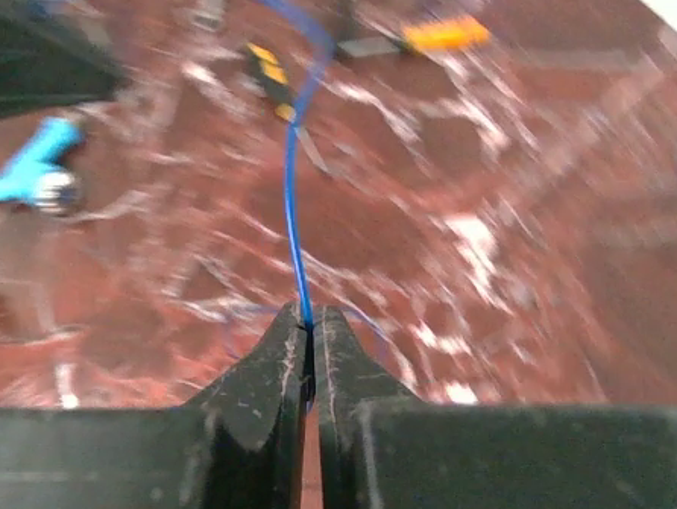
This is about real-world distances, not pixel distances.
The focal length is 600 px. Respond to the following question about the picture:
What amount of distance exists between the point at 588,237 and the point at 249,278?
0.901 feet

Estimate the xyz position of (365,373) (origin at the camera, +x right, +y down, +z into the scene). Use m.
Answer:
(0.004, 0.019, 0.097)

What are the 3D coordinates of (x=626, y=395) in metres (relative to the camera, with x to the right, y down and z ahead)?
(0.206, 0.101, 0.433)

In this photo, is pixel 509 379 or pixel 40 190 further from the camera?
pixel 40 190

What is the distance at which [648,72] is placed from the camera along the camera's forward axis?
0.548 m

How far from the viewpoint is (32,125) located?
55.7cm

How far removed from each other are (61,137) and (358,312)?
0.311 m

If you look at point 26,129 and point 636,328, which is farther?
point 26,129

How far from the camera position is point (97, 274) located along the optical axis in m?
0.489

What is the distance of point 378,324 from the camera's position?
0.462m

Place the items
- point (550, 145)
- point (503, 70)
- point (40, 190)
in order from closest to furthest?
point (40, 190), point (550, 145), point (503, 70)

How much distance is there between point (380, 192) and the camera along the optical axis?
509mm

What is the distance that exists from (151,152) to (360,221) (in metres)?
0.204

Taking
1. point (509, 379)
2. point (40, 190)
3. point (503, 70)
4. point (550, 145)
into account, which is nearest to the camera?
point (509, 379)

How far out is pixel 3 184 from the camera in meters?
0.505

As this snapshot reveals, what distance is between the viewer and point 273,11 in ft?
1.974

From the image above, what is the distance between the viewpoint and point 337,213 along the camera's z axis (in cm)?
50.3

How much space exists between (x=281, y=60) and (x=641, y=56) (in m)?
0.338

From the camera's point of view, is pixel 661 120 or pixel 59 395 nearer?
pixel 59 395

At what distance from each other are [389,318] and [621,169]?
23.9cm

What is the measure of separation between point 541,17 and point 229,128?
1.056ft

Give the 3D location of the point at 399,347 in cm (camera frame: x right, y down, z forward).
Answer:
(4.6, 7.0, 45.4)

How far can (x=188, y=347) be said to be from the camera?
46.1 cm
